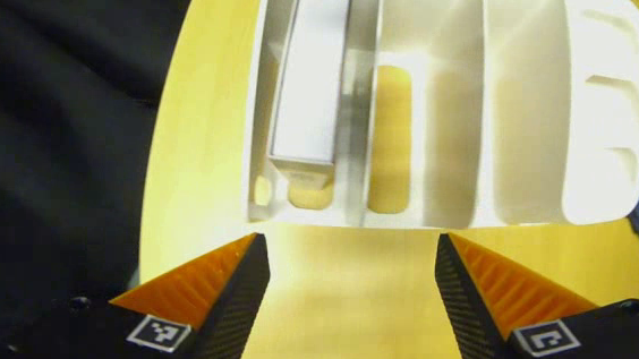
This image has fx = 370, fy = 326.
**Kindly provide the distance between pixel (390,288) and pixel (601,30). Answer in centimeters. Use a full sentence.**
distance from pixel (390,288) to pixel (601,30) is roughly 37.1 cm

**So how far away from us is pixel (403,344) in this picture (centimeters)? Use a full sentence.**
From where the picture was taken, pixel (403,344) is about 38.9 cm away.

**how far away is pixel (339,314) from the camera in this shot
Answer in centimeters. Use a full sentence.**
Pixel (339,314) sits 38.9 cm from the camera.

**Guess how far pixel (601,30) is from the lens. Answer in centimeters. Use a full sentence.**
The z-distance from the camera to pixel (601,30) is 22.8 cm.

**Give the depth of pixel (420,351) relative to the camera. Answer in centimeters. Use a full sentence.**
Pixel (420,351) lies at roughly 38.9 cm from the camera.

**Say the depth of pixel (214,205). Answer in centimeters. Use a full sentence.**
The z-distance from the camera to pixel (214,205) is 39.2 cm.

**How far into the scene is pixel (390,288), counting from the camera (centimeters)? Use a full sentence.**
The distance between the lens and pixel (390,288) is 38.9 cm.

